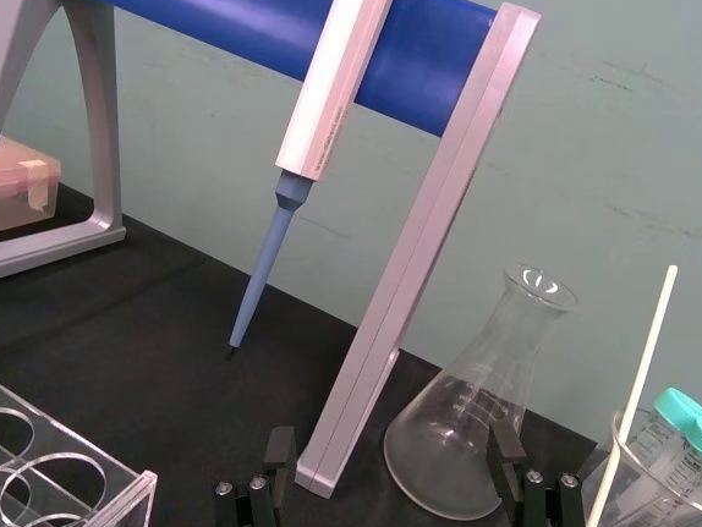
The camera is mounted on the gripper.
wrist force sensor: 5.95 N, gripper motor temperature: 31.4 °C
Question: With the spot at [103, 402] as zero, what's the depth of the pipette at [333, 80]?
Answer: My estimate is -6.2 cm.

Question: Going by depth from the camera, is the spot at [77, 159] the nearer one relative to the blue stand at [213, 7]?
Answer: no

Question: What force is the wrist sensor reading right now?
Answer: The wrist force sensor reads 5.95 N.

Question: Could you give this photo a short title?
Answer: Pipette and glassware on lab bench

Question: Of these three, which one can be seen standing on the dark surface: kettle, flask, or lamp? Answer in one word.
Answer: Flask

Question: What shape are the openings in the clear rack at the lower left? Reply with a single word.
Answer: Round

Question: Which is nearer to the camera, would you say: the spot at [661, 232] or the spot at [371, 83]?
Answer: The spot at [371, 83] sits closer.

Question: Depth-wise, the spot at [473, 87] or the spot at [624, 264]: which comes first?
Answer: The spot at [473, 87] sits closer.

